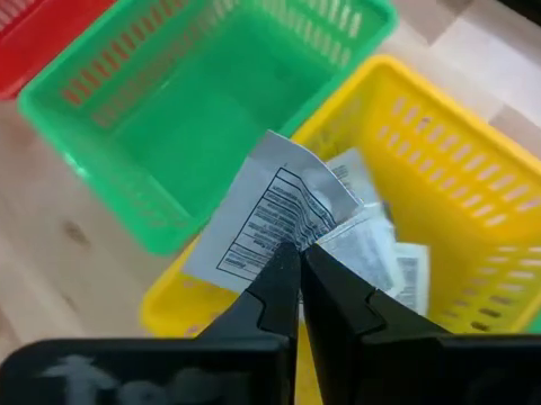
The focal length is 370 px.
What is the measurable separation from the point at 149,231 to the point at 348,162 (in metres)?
0.100

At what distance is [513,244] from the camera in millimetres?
181

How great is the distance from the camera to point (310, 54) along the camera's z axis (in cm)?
22.6

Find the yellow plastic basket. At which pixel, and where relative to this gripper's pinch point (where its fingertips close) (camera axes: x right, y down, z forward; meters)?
[499,191], offset (0.095, -0.023, 0.060)

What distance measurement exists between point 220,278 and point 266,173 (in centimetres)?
3.8

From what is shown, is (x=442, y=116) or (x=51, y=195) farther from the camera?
(x=51, y=195)

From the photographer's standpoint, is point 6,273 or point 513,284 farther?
point 6,273

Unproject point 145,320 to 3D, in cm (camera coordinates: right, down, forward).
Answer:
(-5.1, 4.8, 14.9)

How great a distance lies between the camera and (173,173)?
22.3 cm

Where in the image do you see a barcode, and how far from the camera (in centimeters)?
(272,217), 11.1 centimeters

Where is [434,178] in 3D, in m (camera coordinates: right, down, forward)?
(0.087, -0.013, 0.193)

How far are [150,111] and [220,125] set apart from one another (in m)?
0.046

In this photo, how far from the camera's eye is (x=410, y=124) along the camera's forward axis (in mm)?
178

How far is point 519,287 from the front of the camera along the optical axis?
0.497ft

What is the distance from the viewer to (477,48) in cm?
22.0

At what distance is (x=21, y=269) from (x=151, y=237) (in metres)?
0.123

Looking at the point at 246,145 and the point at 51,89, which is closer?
the point at 51,89

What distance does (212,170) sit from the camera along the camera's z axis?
22.2cm

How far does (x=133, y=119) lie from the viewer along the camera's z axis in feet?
0.756
